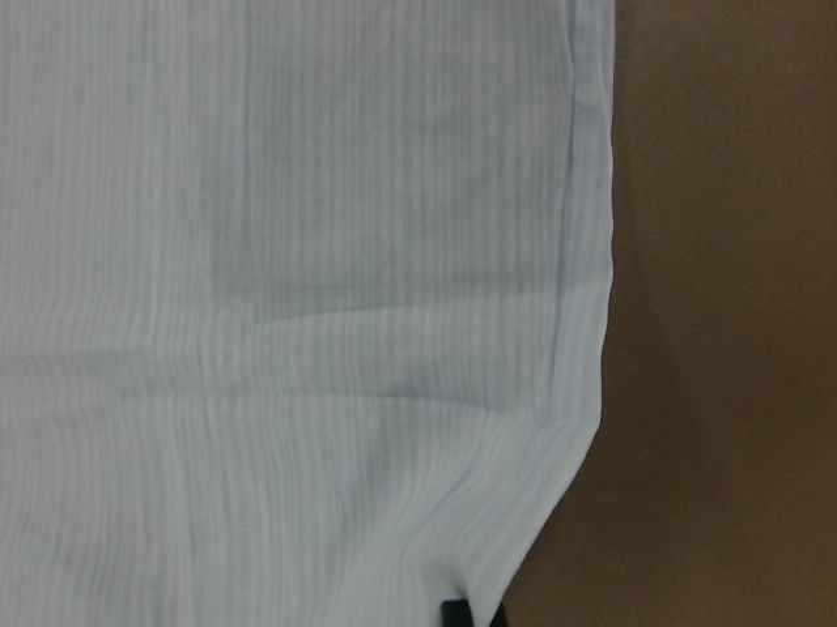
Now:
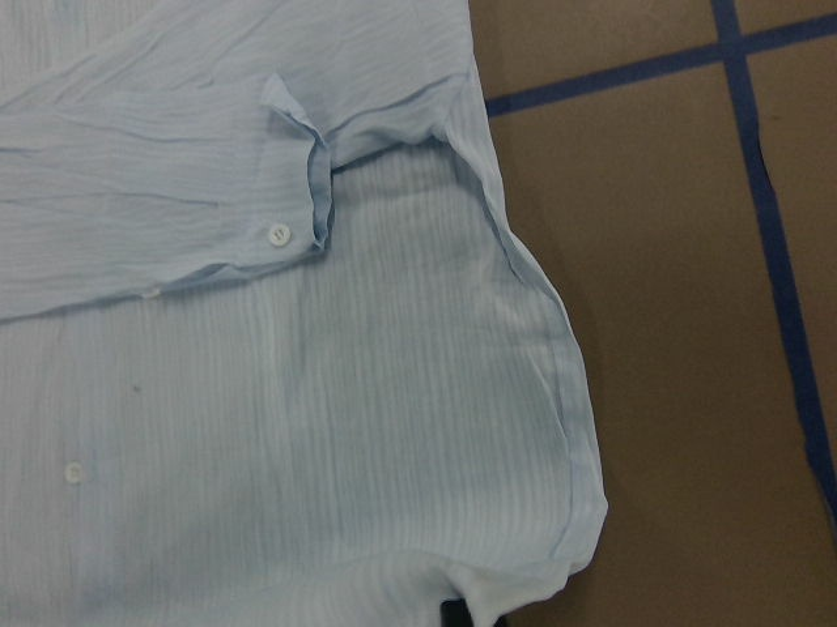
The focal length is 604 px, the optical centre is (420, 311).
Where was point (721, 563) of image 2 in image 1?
[749, 249]
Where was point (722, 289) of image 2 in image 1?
out of view
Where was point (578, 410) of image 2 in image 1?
[596, 37]
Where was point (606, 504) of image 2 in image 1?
[611, 165]
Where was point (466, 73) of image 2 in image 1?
out of view
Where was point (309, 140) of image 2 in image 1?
out of view
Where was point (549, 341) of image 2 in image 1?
out of view
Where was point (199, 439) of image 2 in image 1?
[63, 53]
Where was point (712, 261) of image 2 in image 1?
out of view
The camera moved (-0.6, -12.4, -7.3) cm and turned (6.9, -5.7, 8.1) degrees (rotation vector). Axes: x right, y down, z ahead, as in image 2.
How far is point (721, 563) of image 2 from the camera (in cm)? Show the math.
Same point in image 1: (749, 249)
Lens distortion: small
With the camera's turn undone = (749, 249) rotated by (-6.9, 5.7, -8.1) degrees = (820, 268)
Parallax in y = 268 − 563 = -295 px
Pixels from centre = 268 − 311 = -43 px
Depth = (focal length × move down − pixels from centre × move ahead) ÷ parallax = (604 × (-12.4) − (-43) × (-7.3)) ÷ (-295) = (-7489.6 − 313.9) ÷ (-295) = -7803.5 ÷ (-295) = 26.5 cm
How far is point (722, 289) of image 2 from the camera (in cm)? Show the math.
Same point in image 1: out of view, so can't triangulate
Estimated depth ≈ 27.5 cm
